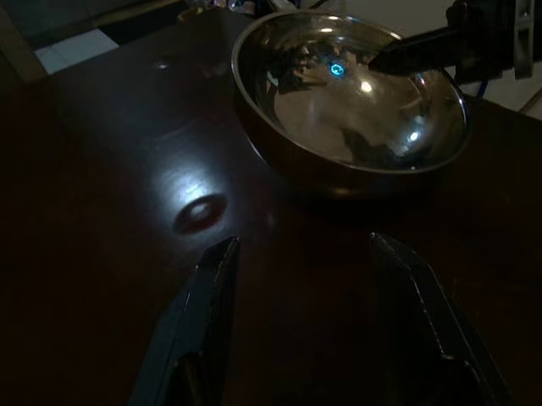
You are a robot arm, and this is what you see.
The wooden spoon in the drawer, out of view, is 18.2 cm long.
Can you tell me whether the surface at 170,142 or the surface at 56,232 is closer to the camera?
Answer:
surface at 56,232
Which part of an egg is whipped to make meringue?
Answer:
The egg white.
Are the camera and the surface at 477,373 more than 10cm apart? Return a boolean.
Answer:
False
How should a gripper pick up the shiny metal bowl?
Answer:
Grip it gently by the rim.
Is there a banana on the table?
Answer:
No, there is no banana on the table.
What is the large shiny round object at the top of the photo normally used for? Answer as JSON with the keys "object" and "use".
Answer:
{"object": "metal bowl", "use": "holding or mixing food"}
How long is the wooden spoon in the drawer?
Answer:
The wooden spoon is 18.2 cm long.
